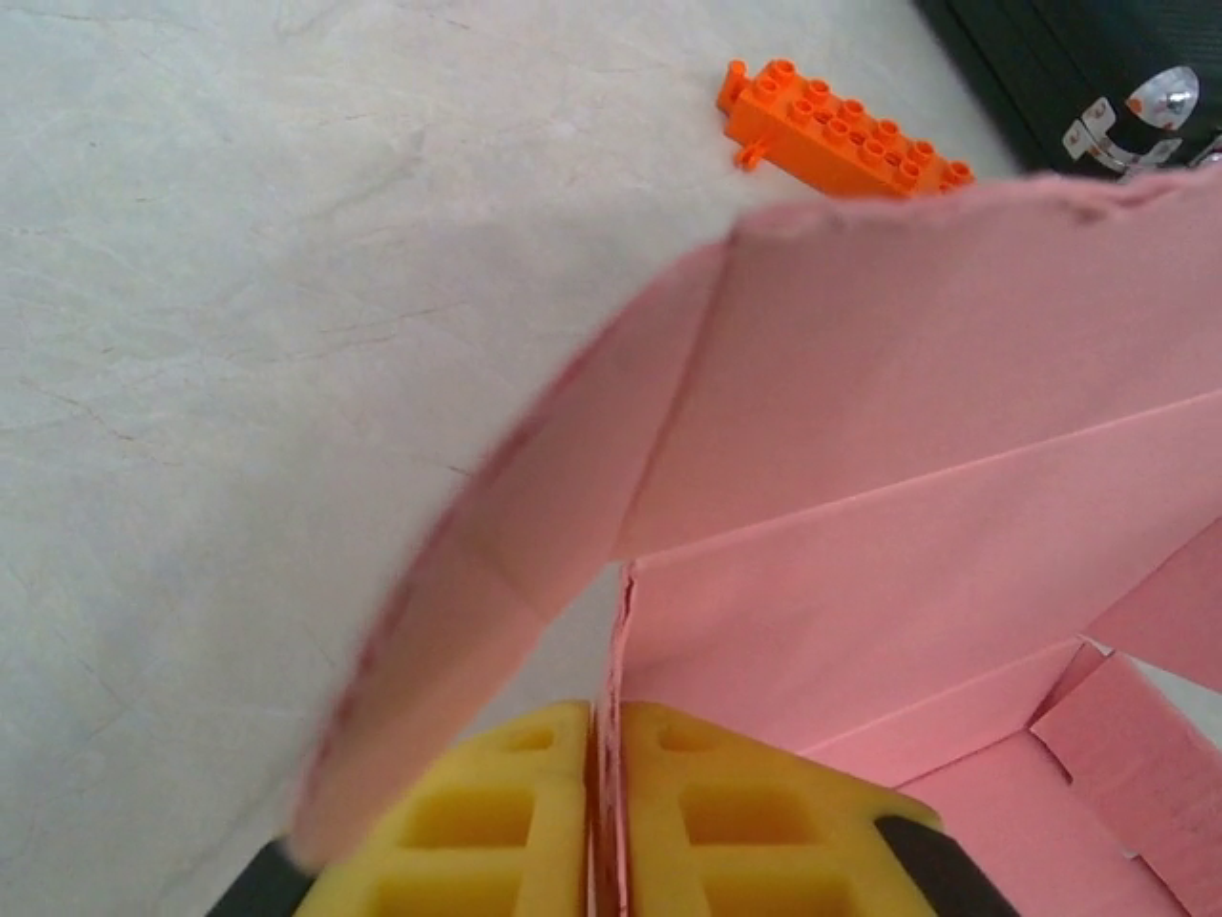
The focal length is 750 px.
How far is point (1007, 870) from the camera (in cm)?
19.3
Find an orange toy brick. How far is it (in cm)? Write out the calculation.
Position in the image: (787, 119)
Edge pixels: (815, 185), (861, 104)
Size in pixels = √((861 - 815)² + (185 - 104)²) = 93 px
Real size ≈ 3.8 cm
Depth = focal length · real size / size in pixels = 750 · 3.8 / 93 = 30.6 cm
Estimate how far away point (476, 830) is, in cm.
7.1
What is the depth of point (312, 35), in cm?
28.6
